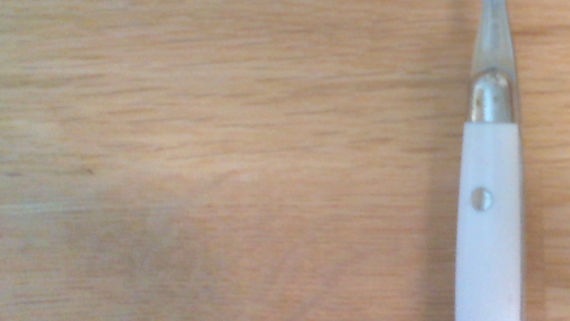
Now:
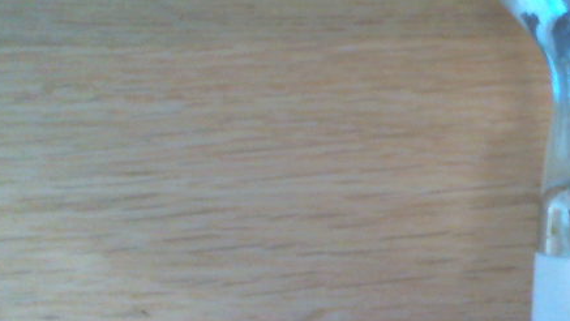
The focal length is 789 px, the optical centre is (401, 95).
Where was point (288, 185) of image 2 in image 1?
[210, 69]
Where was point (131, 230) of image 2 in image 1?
[82, 102]
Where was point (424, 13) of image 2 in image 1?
out of view
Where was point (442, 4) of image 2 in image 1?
out of view
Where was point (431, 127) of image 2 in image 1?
[325, 25]
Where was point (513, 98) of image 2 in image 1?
[391, 4]
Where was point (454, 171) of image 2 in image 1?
[343, 60]
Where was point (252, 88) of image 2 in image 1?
out of view
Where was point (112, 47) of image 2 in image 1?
out of view
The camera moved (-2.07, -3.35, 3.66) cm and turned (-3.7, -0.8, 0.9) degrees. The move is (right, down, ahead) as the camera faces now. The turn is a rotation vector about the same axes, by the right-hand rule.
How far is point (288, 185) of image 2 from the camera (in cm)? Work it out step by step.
In image 1: (210, 69)
Lens distortion: small
Corrected for the turn = (210, 69) rotated by (3.7, 0.8, -0.9) degrees = (220, 21)
Disparity in y = 21 - 185 = -164 px
Pixels from centre = 21 - 95 = -74 px
Depth = (focal length * move down - pixels from centre * move ahead) / disparity = (789 * (-3.35) - (-74) * 3.66) / (-164) = (-2643.15 - (-270.84)) / (-164) = -2372.31 / (-164) = 14.5 cm
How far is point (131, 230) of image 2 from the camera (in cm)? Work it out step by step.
In image 1: (82, 102)
Lens distortion: small
Corrected for the turn = (82, 102) rotated by (3.7, 0.8, -0.9) degrees = (94, 56)
Disparity in y = 56 - 230 = -174 px
Pixels from centre = 56 - 95 = -39 px
Depth = (focal length * move down - pixels from centre * move ahead) / disparity = (789 * (-3.35) - (-39) * 3.66) / (-174) = (-2643.15 - (-142.74)) / (-174) = -2500.41 / (-174) = 14.4 cm
